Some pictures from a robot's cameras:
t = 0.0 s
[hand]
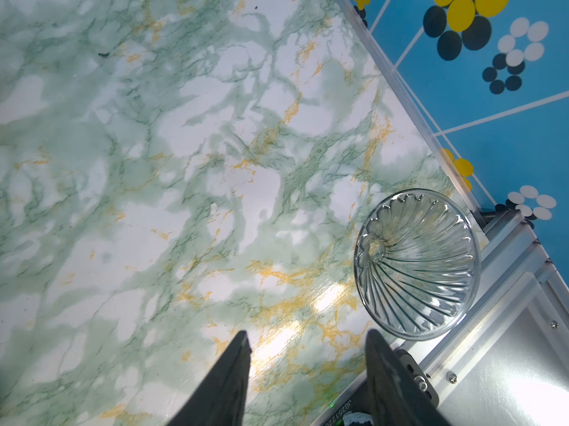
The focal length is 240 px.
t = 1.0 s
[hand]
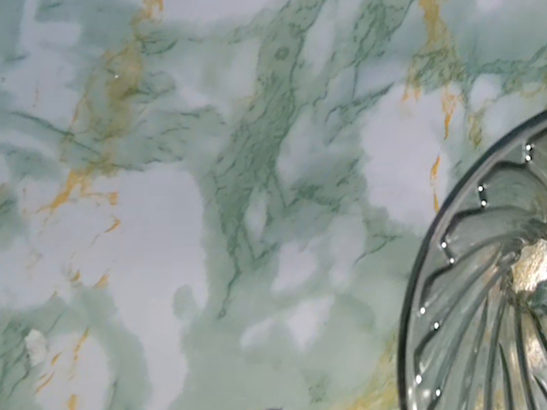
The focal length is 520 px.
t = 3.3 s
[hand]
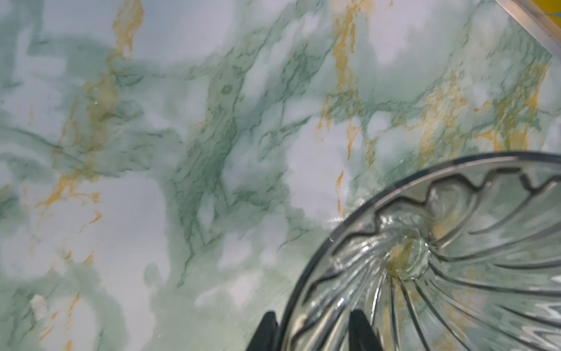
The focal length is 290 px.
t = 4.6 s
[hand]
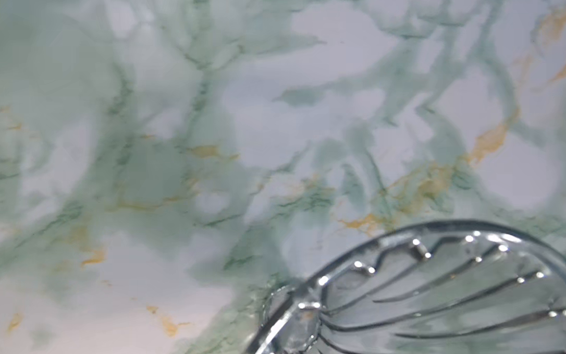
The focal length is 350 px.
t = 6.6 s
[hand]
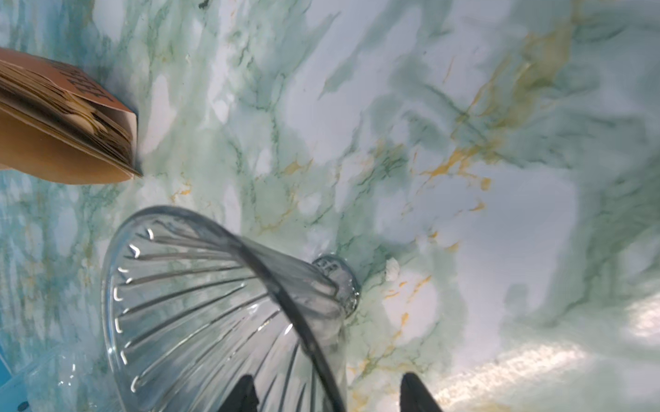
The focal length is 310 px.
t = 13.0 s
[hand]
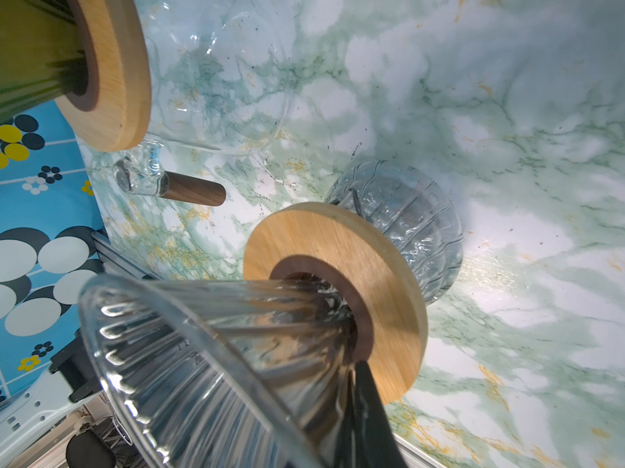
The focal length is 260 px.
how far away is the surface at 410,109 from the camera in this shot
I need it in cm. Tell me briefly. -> I'd say 16.7 centimetres.
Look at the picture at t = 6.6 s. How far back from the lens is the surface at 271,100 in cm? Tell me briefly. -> Close to 16.5 centimetres.
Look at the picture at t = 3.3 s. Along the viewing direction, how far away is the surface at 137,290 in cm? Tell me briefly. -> Depth: 14.8 centimetres.
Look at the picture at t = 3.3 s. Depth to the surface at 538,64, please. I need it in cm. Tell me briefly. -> Depth: 13.9 centimetres.
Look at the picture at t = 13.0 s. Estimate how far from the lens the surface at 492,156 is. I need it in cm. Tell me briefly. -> 14.8 centimetres, roughly.
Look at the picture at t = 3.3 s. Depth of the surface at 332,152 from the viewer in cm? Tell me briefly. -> I'd say 14.2 centimetres.
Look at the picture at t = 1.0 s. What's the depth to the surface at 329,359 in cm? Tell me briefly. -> The depth is 19.6 centimetres.
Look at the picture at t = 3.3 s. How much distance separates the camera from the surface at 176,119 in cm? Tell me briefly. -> It's roughly 13.9 centimetres from the lens.
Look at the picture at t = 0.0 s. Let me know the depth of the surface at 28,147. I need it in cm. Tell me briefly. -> 23.6 centimetres or so.
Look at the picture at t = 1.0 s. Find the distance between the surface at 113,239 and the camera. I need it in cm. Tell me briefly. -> That's 20.7 centimetres.
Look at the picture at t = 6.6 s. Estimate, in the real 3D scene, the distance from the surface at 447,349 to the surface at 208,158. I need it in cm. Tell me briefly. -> They're about 16.7 centimetres apart.
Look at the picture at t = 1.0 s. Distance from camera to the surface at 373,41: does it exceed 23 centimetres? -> no
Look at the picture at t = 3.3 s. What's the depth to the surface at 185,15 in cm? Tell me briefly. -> I'd say 13.4 centimetres.
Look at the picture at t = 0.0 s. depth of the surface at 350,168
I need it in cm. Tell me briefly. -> About 26.0 centimetres.
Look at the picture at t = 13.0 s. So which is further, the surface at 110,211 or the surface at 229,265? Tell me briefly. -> The surface at 110,211 is the more distant one.
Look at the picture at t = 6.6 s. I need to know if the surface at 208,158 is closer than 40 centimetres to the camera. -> yes
